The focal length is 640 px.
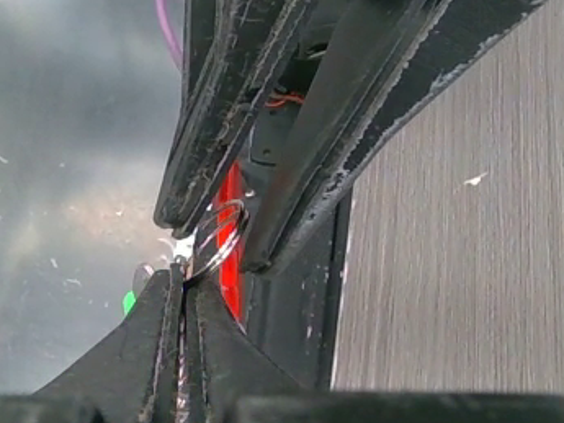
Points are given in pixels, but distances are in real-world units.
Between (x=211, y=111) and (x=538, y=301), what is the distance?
1.536ft

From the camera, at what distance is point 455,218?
0.553 metres

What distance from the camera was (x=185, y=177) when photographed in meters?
0.128

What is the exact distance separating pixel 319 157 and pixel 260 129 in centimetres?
44.8

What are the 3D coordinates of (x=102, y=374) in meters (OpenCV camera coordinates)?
(-0.024, 0.022, 0.083)

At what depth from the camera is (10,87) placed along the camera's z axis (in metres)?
0.588

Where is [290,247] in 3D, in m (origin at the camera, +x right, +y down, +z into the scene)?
(0.001, 0.008, 0.138)

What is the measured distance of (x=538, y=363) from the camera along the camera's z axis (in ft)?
1.672

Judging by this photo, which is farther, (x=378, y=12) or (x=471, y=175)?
(x=471, y=175)

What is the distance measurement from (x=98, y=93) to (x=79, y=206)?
116 mm

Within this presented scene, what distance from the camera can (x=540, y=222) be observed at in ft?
1.818

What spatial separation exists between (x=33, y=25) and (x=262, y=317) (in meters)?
0.373

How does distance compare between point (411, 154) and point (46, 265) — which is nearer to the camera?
point (46, 265)

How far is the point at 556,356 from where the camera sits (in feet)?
1.679

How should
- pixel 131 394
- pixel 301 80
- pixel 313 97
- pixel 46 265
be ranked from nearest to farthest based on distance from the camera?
pixel 131 394, pixel 313 97, pixel 46 265, pixel 301 80

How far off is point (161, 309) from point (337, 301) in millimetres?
416

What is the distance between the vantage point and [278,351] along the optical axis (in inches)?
19.85

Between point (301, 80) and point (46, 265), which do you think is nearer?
point (46, 265)

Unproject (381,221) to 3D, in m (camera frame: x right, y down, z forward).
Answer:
(0.081, 0.008, 0.549)

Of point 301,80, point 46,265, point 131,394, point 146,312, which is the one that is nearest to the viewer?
point 131,394

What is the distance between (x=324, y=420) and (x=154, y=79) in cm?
59.1

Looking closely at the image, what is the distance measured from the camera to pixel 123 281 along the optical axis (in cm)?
51.9

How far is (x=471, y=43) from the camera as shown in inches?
4.63
